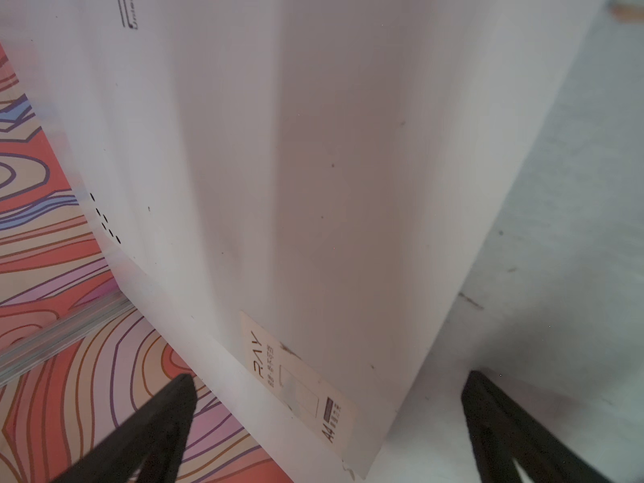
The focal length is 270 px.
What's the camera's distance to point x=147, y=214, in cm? About 20.0 centimetres.
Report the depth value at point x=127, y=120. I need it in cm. About 16.2 centimetres from the camera.
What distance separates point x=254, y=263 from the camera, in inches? I'd estimate 5.6 inches.
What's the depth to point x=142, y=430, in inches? Around 2.7 inches.
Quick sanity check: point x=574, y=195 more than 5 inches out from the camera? No.
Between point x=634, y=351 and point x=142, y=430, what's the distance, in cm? About 12.3 centimetres apart.
